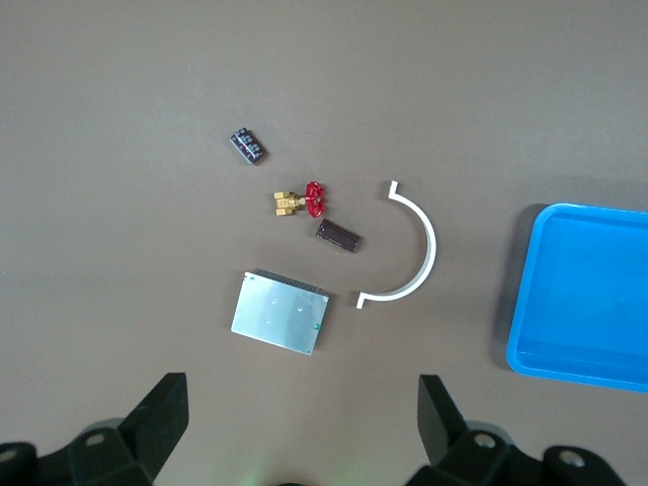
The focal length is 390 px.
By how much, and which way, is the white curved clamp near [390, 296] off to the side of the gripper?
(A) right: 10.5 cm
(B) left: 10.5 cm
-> A
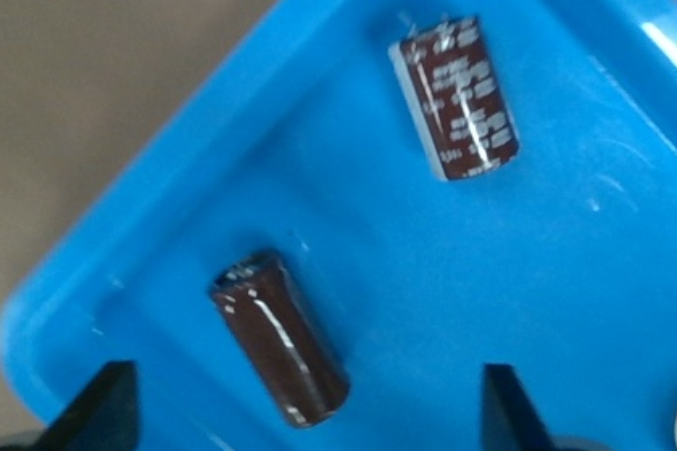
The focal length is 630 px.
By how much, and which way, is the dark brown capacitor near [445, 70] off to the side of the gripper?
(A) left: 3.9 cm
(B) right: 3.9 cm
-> B
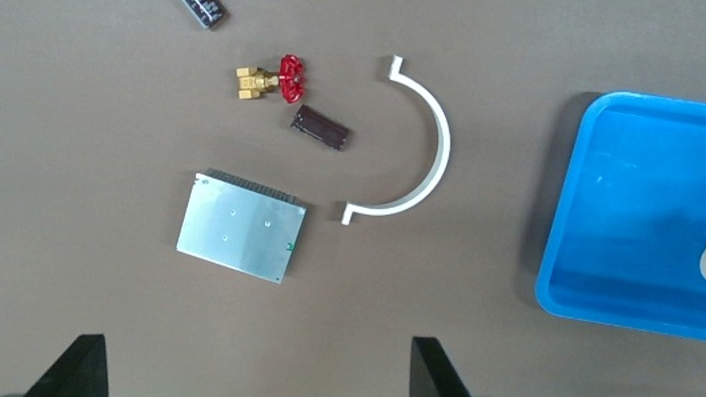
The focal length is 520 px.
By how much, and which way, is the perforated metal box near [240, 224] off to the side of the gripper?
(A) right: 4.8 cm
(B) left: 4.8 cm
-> B
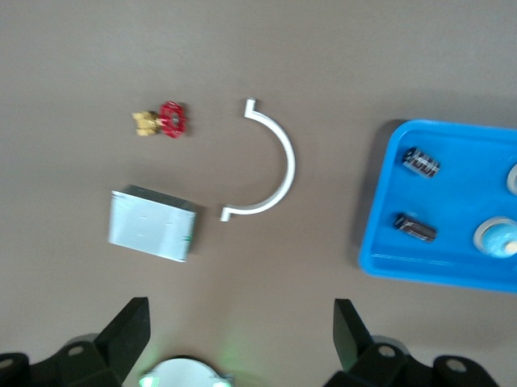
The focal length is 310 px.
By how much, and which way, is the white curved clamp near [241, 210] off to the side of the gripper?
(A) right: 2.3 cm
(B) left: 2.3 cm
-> B
